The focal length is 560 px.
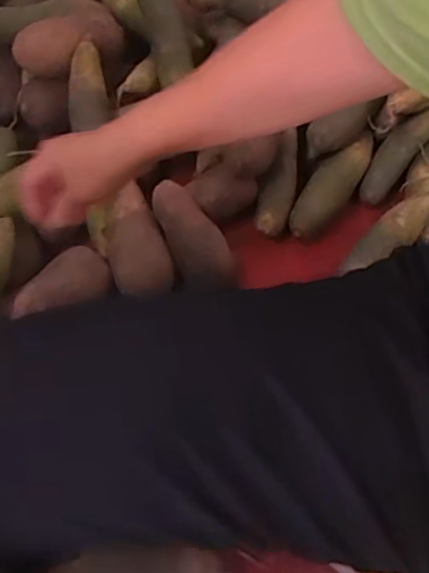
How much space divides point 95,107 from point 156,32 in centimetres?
16.0

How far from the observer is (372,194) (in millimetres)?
804

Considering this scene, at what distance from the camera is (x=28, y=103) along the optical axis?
2.519 feet

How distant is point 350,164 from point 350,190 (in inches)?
1.46

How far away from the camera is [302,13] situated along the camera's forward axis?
1.112ft

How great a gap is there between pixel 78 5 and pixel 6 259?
42.0 cm

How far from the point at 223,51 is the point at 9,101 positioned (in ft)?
1.723

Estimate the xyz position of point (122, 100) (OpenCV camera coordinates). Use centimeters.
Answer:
(-13.0, -26.2, 77.3)

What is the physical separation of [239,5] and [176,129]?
1.522 ft

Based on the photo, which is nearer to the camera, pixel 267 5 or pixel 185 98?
pixel 185 98

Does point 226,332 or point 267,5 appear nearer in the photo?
point 226,332

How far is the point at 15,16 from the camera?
30.17 inches

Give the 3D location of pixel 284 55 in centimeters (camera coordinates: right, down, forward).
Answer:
(4.5, -14.9, 35.6)

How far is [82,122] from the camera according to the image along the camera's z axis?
72.0 cm

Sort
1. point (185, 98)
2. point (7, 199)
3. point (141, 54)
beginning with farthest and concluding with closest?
1. point (141, 54)
2. point (7, 199)
3. point (185, 98)

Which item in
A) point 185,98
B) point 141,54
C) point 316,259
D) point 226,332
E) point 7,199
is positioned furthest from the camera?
point 141,54

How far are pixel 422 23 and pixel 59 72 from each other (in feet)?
2.011

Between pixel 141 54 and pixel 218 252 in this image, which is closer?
pixel 218 252

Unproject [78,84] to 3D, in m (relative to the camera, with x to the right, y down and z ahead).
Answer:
(-0.176, -0.261, 0.704)

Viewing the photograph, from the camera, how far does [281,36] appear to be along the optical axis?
35.0 centimetres

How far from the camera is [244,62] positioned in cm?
36.4

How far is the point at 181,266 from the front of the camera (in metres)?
0.733

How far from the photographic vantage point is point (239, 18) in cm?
77.2
